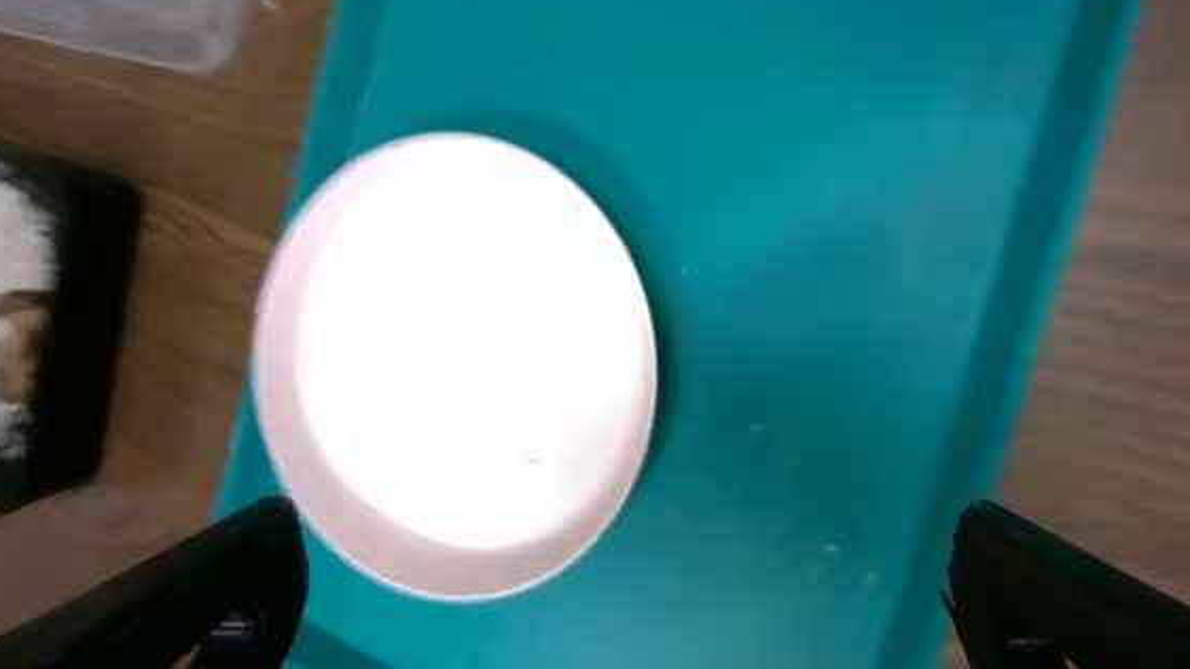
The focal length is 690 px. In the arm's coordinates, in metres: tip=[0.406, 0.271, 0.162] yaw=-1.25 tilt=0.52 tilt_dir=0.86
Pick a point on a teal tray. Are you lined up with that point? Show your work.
Teal tray: pixel (807, 79)
Spot straight below the gripper: (754, 384)
Gap right in the picture ~ 0.019 m
Gap up in the picture ~ 0.113 m
Picture right, in the arm's axes = (cos(yaw), sin(yaw)) = (cos(-1.25), sin(-1.25)) = (0.315, -0.949)
Picture up, in the arm's axes = (-sin(yaw), cos(yaw)) = (0.949, 0.315)
Move = gap right * picture right + gap up * picture up = 0.019 * (0.315, -0.949) + 0.113 * (0.949, 0.315) = (0.113, 0.018) m
Target = tip + move = (0.406, 0.271) + (0.113, 0.018) = (0.519, 0.289) m
Distance to move = sqrt(0.113**2 + 0.018**2) = 0.114 m
Lined up (within 0.02 m)? 0.114 >= 0.02, so no
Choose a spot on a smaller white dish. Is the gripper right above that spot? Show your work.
Smaller white dish: pixel (454, 331)
Spot straight below the gripper: (754, 384)
Gap right in the picture ~ -0.128 m
Gap up in the picture ~ 0.016 m
Picture right, in the arm's axes = (cos(yaw), sin(yaw)) = (cos(-1.25), sin(-1.25)) = (0.315, -0.949)
Picture up, in the arm's axes = (-sin(yaw), cos(yaw)) = (0.949, 0.315)
Move = gap right * picture right + gap up * picture up = -0.128 * (0.315, -0.949) + 0.016 * (0.949, 0.315) = (-0.025, 0.127) m
Target = tip + move = (0.406, 0.271) + (-0.025, 0.127) = (0.381, 0.398) m
Distance to move = sqrt((-0.025)**2 + 0.127**2) = 0.129 m
Lined up (within 0.02 m)? 0.129 >= 0.02, so no
